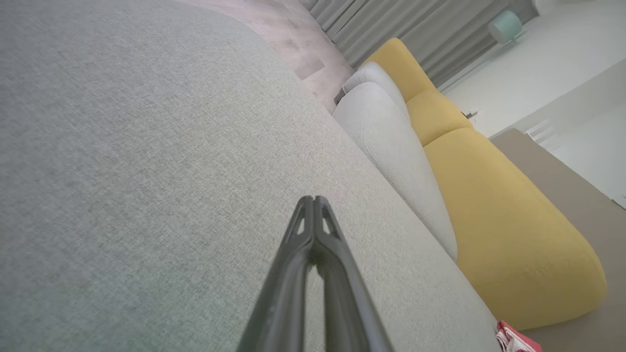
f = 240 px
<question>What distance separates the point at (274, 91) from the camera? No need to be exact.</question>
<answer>31 cm</answer>
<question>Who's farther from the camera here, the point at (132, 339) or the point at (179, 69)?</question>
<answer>the point at (179, 69)</answer>
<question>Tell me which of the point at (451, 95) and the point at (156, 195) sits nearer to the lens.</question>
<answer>the point at (156, 195)</answer>
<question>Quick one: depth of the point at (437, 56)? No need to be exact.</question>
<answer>308 cm</answer>
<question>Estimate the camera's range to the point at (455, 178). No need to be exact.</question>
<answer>117 cm</answer>
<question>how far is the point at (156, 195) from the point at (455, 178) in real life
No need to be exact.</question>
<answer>131 cm</answer>
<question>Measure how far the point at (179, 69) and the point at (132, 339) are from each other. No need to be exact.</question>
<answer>20 cm</answer>
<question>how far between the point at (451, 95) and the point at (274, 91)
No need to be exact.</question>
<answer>310 cm</answer>
